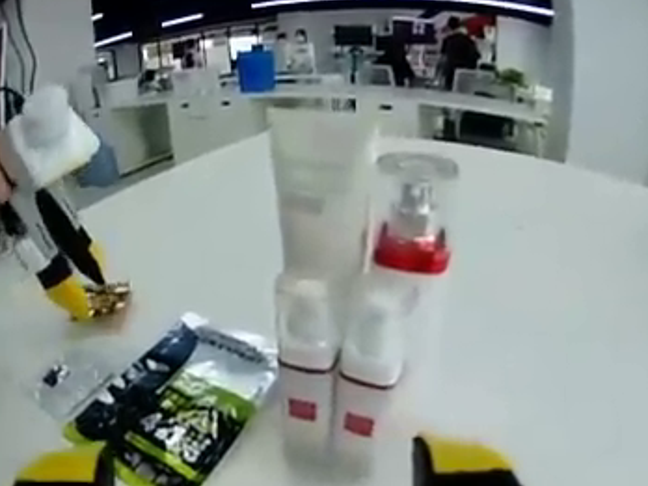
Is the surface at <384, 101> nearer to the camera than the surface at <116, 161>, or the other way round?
The surface at <384, 101>.
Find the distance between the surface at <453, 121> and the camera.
306 centimeters.
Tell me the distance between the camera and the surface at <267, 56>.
277 centimeters.
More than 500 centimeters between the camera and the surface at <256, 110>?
No.
